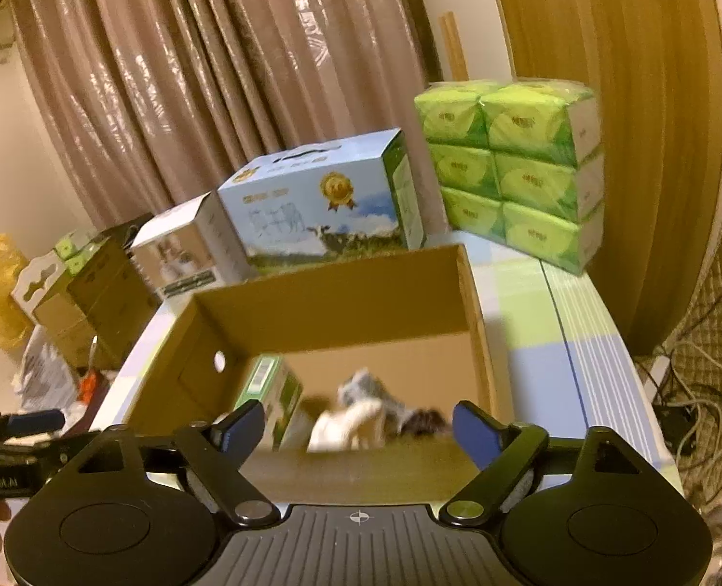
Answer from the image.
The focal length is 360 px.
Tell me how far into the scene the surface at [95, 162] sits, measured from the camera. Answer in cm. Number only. 137.9
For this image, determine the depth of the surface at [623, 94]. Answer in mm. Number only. 408
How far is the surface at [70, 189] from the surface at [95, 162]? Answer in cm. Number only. 25.9
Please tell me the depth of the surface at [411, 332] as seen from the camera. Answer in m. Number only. 0.431
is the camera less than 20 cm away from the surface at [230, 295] no
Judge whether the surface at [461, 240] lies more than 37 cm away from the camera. yes
